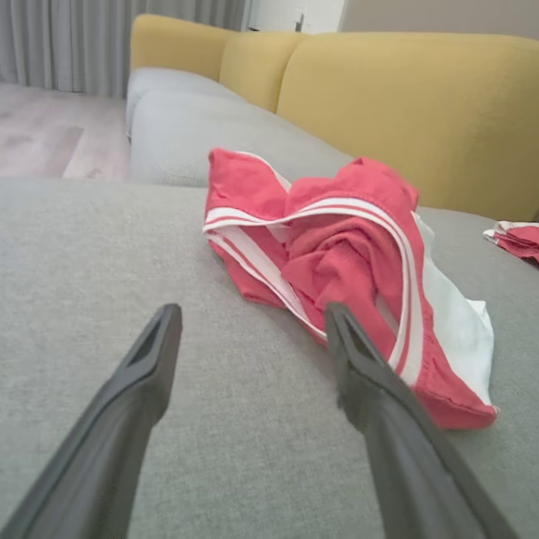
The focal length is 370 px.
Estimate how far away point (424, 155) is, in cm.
79.8
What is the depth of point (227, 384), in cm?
19.6
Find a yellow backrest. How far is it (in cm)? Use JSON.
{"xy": [458, 105], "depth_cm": 72.0}
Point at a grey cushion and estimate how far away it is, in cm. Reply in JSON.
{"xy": [186, 124], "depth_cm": 85.7}
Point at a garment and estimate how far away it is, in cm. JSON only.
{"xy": [322, 240], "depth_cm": 22.3}
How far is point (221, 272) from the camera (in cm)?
27.6
